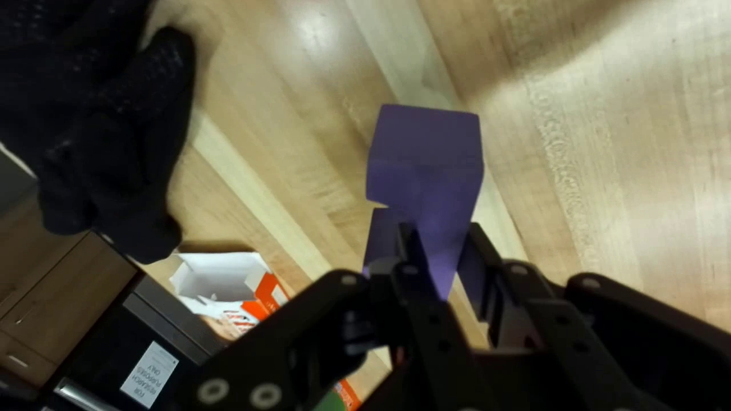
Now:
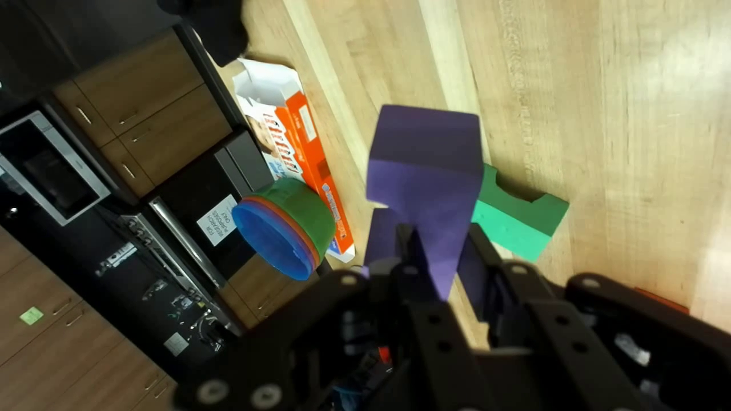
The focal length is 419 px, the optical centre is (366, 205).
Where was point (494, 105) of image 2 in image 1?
[547, 250]
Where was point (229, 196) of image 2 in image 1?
[154, 344]
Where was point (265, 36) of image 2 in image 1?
[206, 222]
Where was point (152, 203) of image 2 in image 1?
[58, 389]
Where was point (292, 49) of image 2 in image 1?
[247, 231]
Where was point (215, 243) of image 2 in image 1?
[148, 405]
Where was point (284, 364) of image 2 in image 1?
on the gripper
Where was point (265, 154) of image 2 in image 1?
hidden
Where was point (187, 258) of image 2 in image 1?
out of view
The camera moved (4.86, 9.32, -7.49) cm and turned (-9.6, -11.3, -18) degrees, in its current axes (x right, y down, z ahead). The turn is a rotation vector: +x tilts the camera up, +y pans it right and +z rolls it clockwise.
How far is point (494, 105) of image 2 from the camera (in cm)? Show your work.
Same point in image 1: (547, 250)
Lens distortion: small
Without the rotation = (547, 250) rotated by (9.6, 11.3, 18) degrees = (636, 254)
Parallax in y = 254 - 105 = 149 px
Pixels from centre = 254 - 205 = 49 px
Depth = (focal length · move down - pixels from centre · move ahead) / parallax = (419 · 9.32 - 49 · (-7.49)) / 149 = (3905.08 - (-367.01)) / 149 = 4272.09 / 149 = 28.7 cm
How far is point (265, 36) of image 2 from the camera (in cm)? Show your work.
Same point in image 1: (206, 222)
Lens distortion: small
Without the rotation = (206, 222) rotated by (9.6, 11.3, 18) degrees = (305, 117)
Parallax in y = 117 - 36 = 81 px
Pixels from centre = 117 - 205 = -88 px
Depth = (focal length · move down - pixels from centre · move ahead) / parallax = (419 · 9.32 - (-88) · (-7.49)) / 81 = (3905.08 - 659.12) / 81 = 3245.96 / 81 = 40.1 cm
